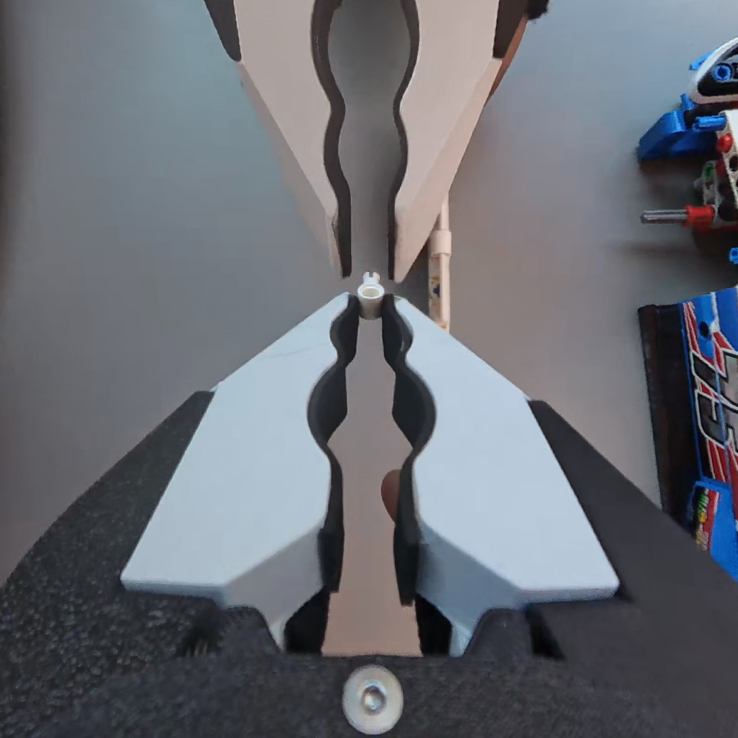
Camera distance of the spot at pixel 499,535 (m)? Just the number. 0.071
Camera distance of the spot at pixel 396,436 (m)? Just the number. 0.197
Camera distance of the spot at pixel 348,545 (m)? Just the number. 0.197
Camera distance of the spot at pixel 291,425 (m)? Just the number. 0.089
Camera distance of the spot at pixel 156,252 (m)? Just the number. 0.206
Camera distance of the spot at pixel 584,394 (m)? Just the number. 0.191
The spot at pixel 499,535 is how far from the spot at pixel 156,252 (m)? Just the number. 0.186
